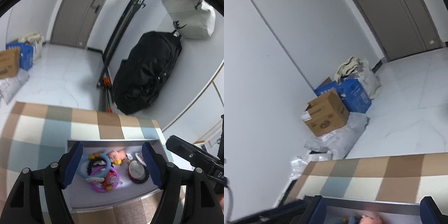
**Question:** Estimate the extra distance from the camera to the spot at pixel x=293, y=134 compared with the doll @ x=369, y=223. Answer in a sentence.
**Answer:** Subtracting the depth of the doll @ x=369, y=223 from that of the spot at pixel x=293, y=134 gives 1.07 metres.

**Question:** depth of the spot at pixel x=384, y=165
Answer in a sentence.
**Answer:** The distance from the camera to the spot at pixel x=384, y=165 is 0.27 metres.

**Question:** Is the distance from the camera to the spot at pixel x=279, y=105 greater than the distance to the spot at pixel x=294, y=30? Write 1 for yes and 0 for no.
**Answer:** 0

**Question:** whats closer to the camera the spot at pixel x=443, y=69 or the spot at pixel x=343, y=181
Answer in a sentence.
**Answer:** Between the spot at pixel x=343, y=181 and the spot at pixel x=443, y=69, the nearer to the camera turns out to be the spot at pixel x=343, y=181.

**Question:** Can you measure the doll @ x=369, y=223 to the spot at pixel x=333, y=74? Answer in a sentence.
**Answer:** Measured in 3D, the distance from the doll @ x=369, y=223 to the spot at pixel x=333, y=74 is 1.59 metres.

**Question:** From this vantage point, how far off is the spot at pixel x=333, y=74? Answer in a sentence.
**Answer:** The distance from the camera to the spot at pixel x=333, y=74 is 1.68 metres.

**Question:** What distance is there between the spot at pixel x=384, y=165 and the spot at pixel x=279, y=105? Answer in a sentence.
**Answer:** A string stretched from the spot at pixel x=384, y=165 to the spot at pixel x=279, y=105 would measure 1.06 metres.

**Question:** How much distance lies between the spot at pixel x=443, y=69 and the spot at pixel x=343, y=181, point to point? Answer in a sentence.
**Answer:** Measured point to point, the spot at pixel x=443, y=69 and the spot at pixel x=343, y=181 are 1.54 metres apart.

